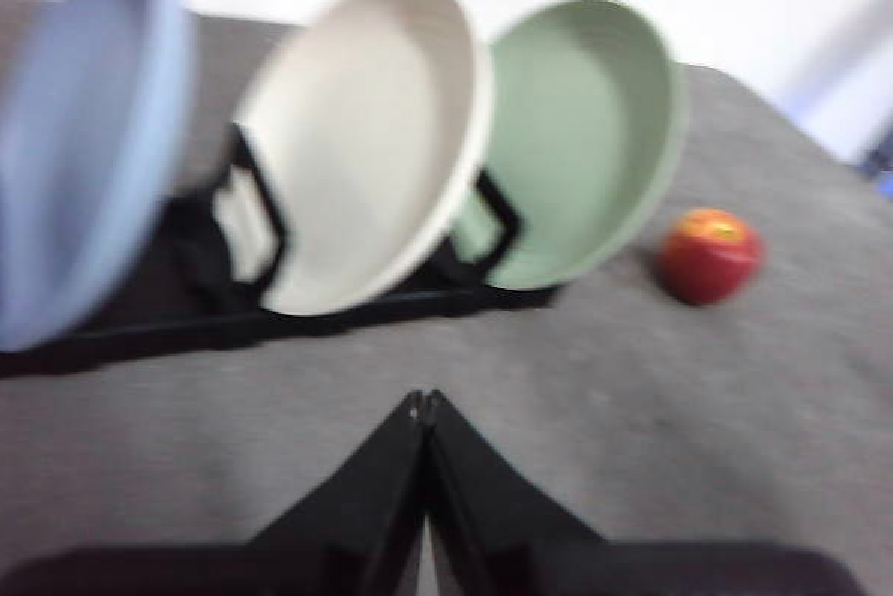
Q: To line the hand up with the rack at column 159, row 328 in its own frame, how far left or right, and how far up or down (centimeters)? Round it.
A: 14 cm to the left / 8 cm down
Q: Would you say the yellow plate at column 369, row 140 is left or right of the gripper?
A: left
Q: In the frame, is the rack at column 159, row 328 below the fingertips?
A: no
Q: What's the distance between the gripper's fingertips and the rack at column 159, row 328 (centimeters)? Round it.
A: about 26 cm
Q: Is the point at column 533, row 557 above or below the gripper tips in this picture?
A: below
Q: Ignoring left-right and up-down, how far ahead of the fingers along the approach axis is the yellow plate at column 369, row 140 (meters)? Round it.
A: about 0.29 m
